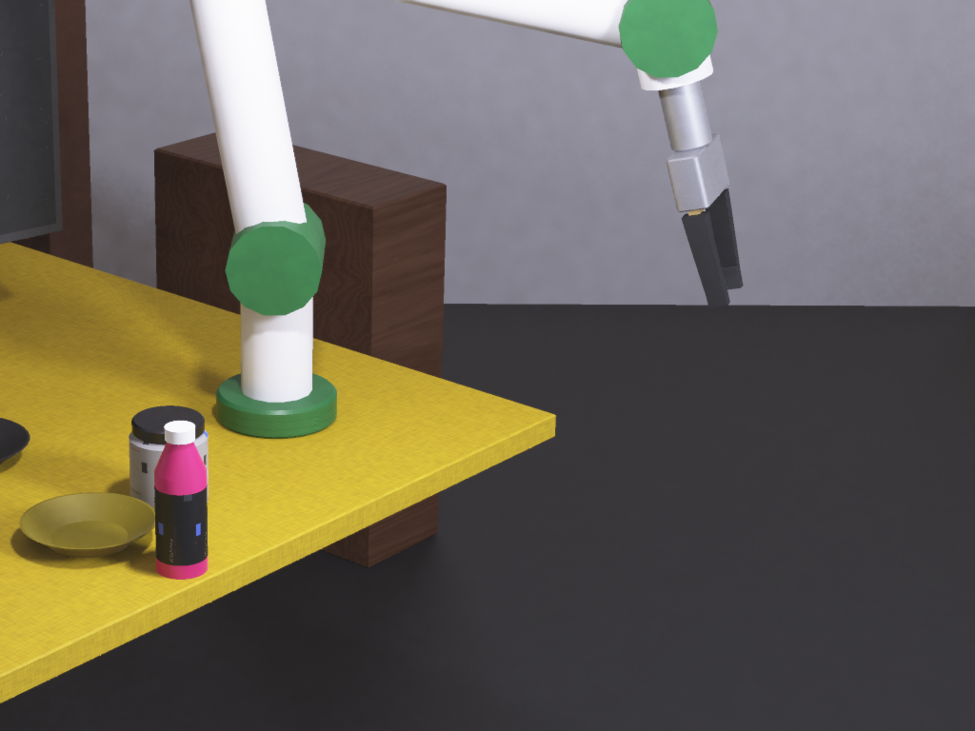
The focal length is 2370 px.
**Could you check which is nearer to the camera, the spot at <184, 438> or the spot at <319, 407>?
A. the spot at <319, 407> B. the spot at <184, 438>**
B. the spot at <184, 438>

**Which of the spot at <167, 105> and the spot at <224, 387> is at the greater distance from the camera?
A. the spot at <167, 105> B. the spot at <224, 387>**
A. the spot at <167, 105>

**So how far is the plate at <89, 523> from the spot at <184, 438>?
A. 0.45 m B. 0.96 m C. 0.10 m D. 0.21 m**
D. 0.21 m

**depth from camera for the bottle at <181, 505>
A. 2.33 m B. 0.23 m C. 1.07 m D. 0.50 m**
A. 2.33 m

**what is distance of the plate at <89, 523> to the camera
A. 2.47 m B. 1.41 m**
A. 2.47 m

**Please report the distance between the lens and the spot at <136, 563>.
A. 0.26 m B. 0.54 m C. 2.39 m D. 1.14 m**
C. 2.39 m

